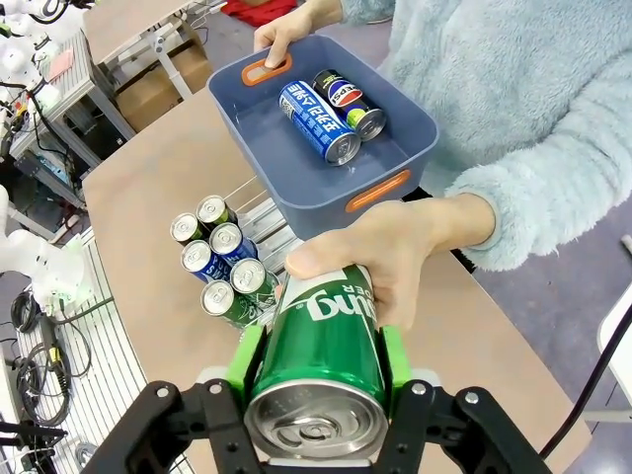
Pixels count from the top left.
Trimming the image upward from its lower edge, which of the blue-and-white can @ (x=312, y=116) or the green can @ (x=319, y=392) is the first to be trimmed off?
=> The green can.
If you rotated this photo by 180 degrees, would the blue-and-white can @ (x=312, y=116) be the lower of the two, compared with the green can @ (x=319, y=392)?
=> Yes.
